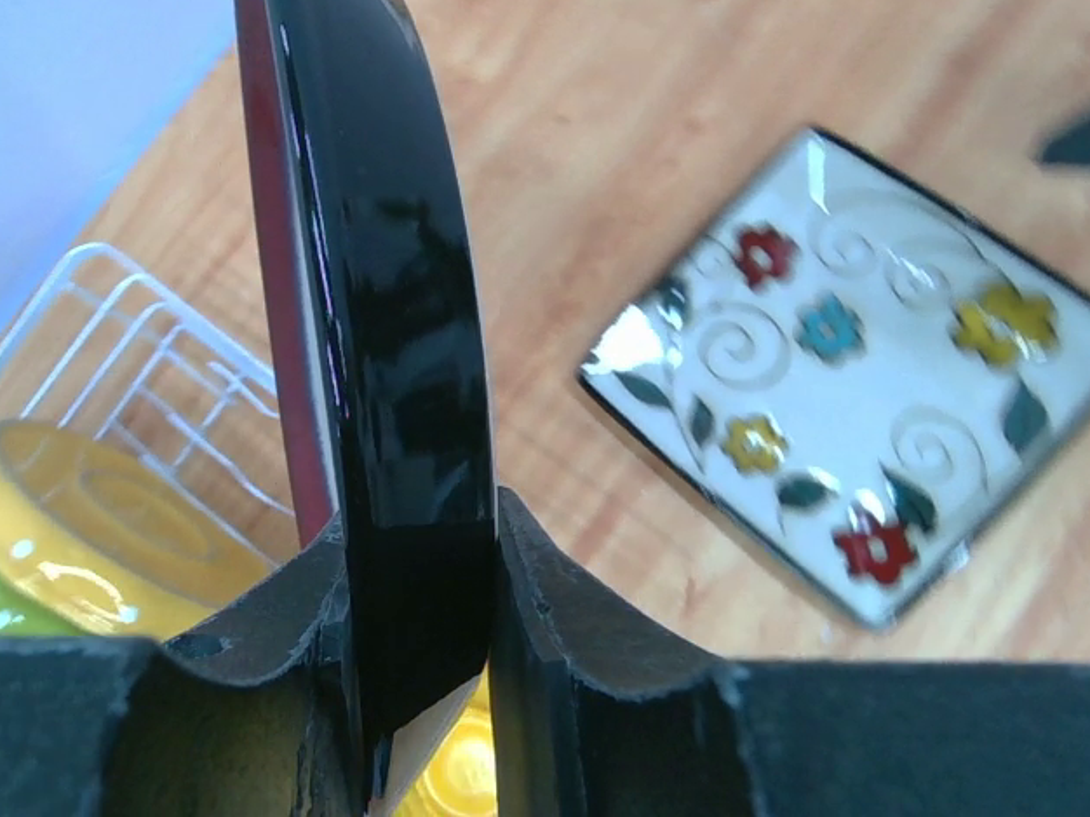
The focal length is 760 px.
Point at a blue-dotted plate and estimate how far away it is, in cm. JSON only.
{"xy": [857, 364], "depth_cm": 41.9}
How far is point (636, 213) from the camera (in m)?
0.478
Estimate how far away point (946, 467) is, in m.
0.396
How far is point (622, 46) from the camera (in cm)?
50.4
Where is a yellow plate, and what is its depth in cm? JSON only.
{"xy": [100, 542], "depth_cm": 31.8}
